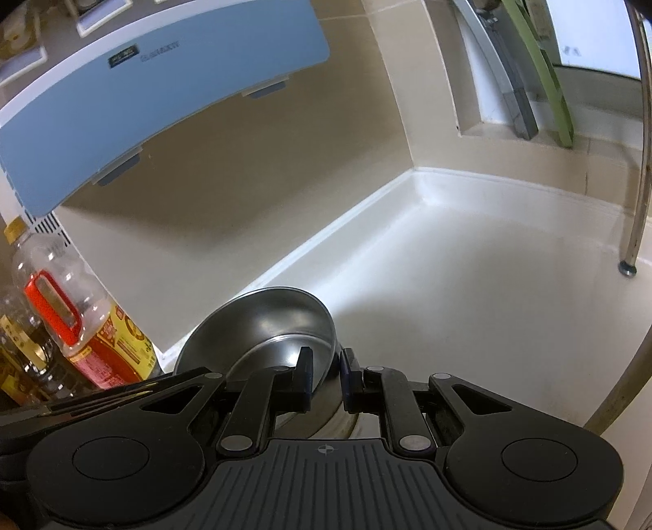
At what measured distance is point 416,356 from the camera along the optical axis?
282 mm

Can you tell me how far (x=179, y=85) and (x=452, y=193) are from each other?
16.11 inches

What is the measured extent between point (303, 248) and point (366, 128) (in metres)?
0.20

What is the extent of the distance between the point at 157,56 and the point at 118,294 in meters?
0.23

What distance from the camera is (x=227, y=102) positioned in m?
0.27

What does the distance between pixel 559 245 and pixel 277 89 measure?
38.0 centimetres

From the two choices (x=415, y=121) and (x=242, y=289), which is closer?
(x=242, y=289)

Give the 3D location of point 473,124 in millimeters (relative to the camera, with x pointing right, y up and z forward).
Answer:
(232, 247, 389)

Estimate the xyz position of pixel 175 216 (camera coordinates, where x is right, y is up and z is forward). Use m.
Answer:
(-0.153, 0.068, 0.283)

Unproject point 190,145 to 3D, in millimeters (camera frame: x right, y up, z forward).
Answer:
(-136, 139, 267)

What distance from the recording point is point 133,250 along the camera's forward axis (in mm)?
265

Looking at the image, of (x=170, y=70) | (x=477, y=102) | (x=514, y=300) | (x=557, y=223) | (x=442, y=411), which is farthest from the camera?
(x=477, y=102)

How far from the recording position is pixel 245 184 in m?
0.32

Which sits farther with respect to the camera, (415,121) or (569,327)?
(415,121)

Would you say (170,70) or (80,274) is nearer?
(170,70)

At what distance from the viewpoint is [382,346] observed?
0.30 meters

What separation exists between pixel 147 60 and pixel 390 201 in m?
0.38

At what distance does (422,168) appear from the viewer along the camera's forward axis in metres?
0.47

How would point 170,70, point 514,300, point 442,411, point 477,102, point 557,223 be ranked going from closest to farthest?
1. point 442,411
2. point 170,70
3. point 514,300
4. point 557,223
5. point 477,102

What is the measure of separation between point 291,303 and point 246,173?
0.637 feet

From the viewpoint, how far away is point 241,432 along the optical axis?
0.199 ft

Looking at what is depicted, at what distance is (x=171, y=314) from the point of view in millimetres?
312

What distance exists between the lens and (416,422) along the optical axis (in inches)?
2.54
